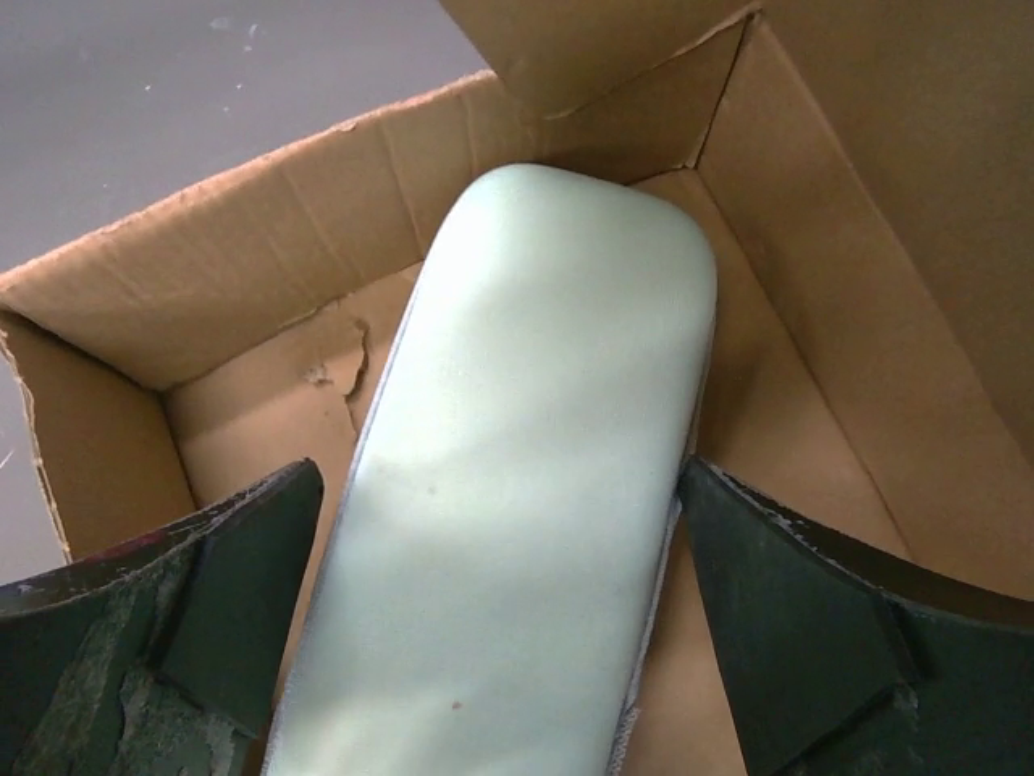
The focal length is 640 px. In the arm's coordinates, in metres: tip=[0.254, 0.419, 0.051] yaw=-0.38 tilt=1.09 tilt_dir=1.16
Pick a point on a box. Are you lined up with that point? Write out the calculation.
Box: at (199, 346)
Where the gripper would land if lowered straight down: (501, 479)
Gap right in the picture ≈ -0.083 m
Gap up in the picture ≈ 0.037 m
Picture right, in the arm's axes = (cos(yaw), sin(yaw)) = (cos(-0.38), sin(-0.38)) = (0.929, -0.371)
Picture up, in the arm's axes = (-sin(yaw), cos(yaw)) = (0.371, 0.929)
Move = gap right × picture right + gap up × picture up = -0.083 × (0.929, -0.371) + 0.037 × (0.371, 0.929) = (-0.063, 0.065) m
Target = tip + move = (0.254, 0.419) + (-0.063, 0.065) = (0.191, 0.484) m
Length of the move = √((-0.063)² + 0.065²) = 0.091 m
Lined up (within 0.02 m)? 0.091 ≥ 0.02, so no
